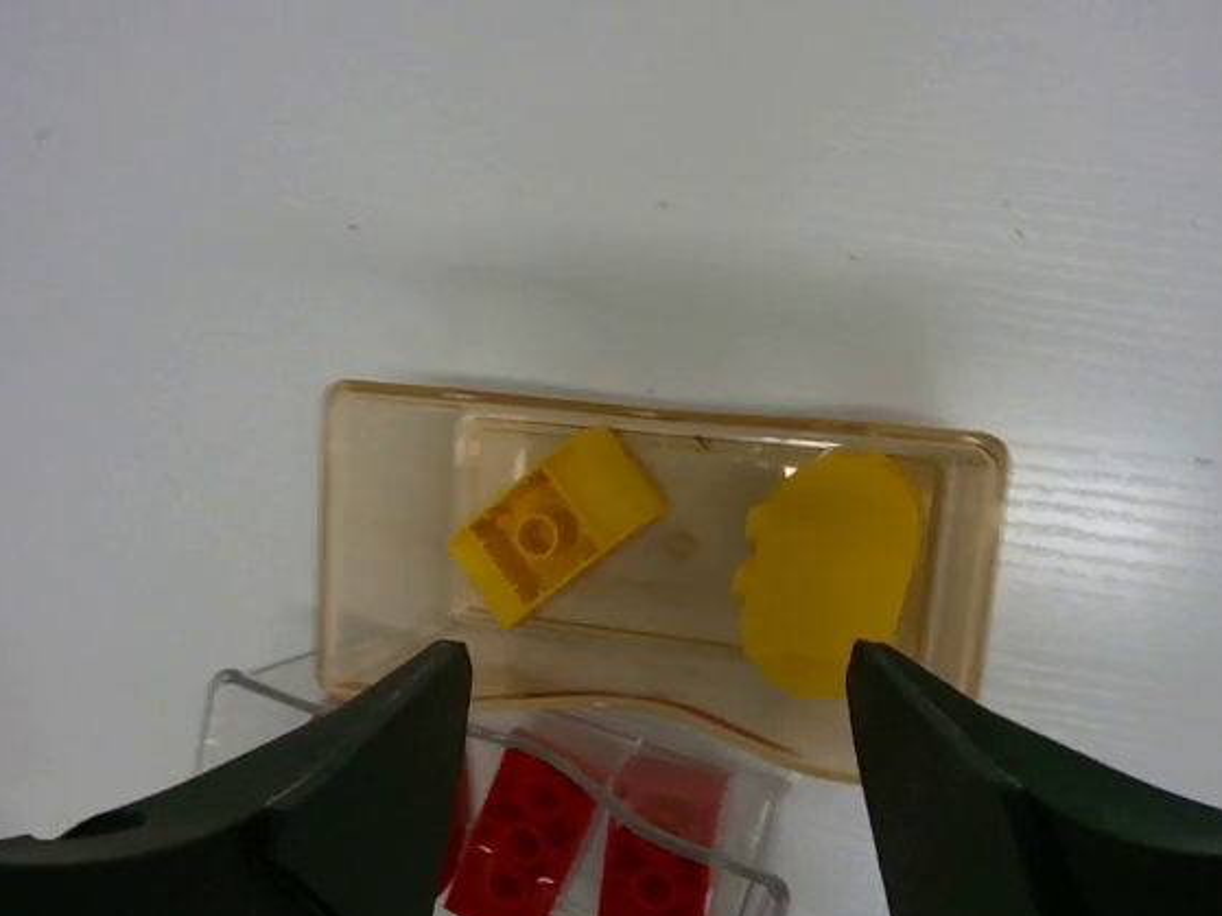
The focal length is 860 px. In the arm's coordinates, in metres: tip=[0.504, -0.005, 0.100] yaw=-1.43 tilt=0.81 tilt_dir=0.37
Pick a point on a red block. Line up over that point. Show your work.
Red block: pixel (534, 820)
Spot straight below the gripper: (736, 593)
Offset right in the image ≈ -0.061 m
Offset up in the image ≈ -0.069 m
Image right, in the arm's axes = (cos(yaw), sin(yaw)) = (cos(-1.43), sin(-1.43)) = (0.140, -0.990)
Image up, in the arm's axes = (-sin(yaw), cos(yaw)) = (0.990, 0.140)
Move = offset right × image right + offset up × image up = -0.061 × (0.140, -0.990) + (-0.069) × (0.990, 0.140) = (-0.077, 0.051) m
New position = tip + move = (0.504, -0.005) + (-0.077, 0.051) = (0.427, 0.046) m
Length of the move = √((-0.077)² + 0.051²) = 0.092 m
Lined up before the move (within 0.02 m)? 0.092 ≥ 0.02, so no
